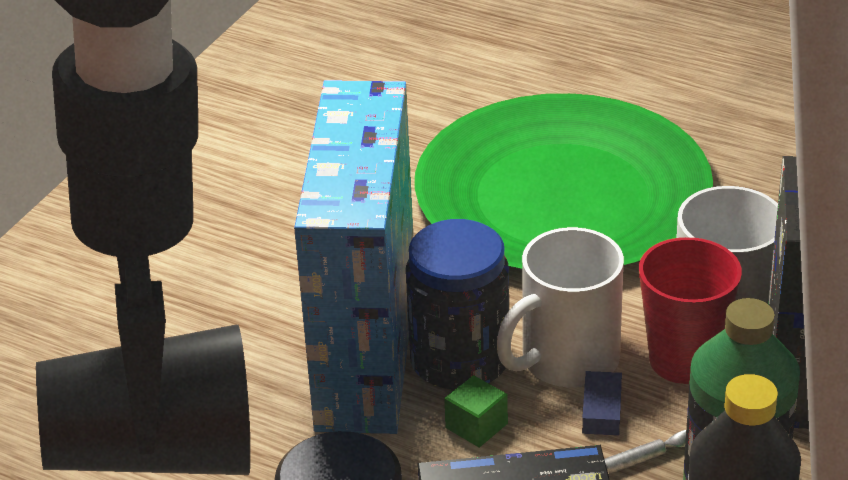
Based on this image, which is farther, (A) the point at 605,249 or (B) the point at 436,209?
(B) the point at 436,209

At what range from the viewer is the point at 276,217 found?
1.587m

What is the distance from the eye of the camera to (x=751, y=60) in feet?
5.709

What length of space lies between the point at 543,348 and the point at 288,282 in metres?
0.228

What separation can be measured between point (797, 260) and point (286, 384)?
38.6 centimetres

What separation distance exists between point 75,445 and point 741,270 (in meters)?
0.549

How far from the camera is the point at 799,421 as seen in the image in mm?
1372

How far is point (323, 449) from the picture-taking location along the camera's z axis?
132.8cm

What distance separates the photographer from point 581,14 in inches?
71.22

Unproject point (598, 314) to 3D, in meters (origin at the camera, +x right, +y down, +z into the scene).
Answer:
(0.123, 0.052, 1.380)

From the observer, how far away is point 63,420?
1.013 m

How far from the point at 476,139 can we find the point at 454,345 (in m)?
0.300

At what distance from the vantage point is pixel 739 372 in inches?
48.86

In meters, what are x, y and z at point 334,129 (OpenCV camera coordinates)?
(-0.062, -0.076, 1.359)

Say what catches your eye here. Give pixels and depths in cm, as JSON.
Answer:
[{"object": "jar", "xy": [456, 301], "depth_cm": 136.0}, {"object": "box", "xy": [356, 256], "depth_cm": 128.7}]

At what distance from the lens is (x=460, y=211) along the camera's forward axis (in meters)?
1.567

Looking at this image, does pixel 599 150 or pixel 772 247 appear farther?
pixel 599 150

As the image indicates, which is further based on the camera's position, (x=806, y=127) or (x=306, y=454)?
(x=306, y=454)
